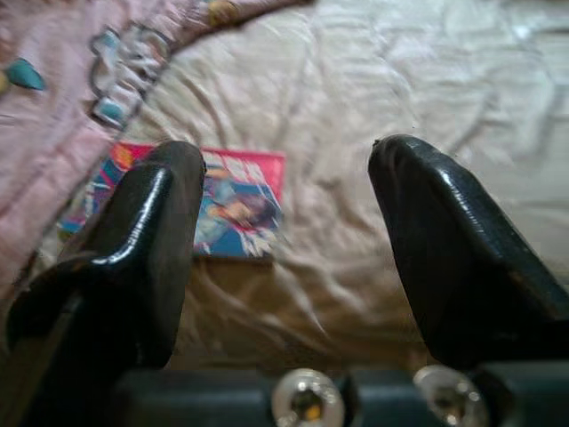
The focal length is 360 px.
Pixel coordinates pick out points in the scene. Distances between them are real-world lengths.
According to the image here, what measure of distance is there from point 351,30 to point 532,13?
421 millimetres

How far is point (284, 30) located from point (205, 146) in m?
0.37

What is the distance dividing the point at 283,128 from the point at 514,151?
309mm

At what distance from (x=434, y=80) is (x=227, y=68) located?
34.4 cm

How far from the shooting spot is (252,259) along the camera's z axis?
1.144 ft

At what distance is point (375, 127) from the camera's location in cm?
49.4

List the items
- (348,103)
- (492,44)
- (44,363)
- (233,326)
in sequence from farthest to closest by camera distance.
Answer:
1. (492,44)
2. (348,103)
3. (233,326)
4. (44,363)

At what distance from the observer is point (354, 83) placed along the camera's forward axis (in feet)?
1.87

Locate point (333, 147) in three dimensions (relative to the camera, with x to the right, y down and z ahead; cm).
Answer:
(6.8, -8.3, 46.4)

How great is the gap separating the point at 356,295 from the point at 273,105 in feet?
1.00

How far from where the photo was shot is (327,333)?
348 mm

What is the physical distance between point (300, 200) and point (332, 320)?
0.14 metres

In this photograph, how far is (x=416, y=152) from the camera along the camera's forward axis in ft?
0.25

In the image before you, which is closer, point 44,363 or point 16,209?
point 44,363

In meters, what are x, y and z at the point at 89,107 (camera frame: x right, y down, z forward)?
(-0.252, -0.137, 0.464)

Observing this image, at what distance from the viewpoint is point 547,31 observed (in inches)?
28.10

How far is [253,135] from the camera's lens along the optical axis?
47.2 cm

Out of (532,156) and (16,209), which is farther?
(532,156)

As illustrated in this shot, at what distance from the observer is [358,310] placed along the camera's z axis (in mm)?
345

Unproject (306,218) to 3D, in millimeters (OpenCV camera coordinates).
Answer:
(27, 8, 388)

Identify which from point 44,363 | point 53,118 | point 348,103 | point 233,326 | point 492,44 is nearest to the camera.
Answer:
point 44,363

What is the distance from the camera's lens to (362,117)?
509 millimetres
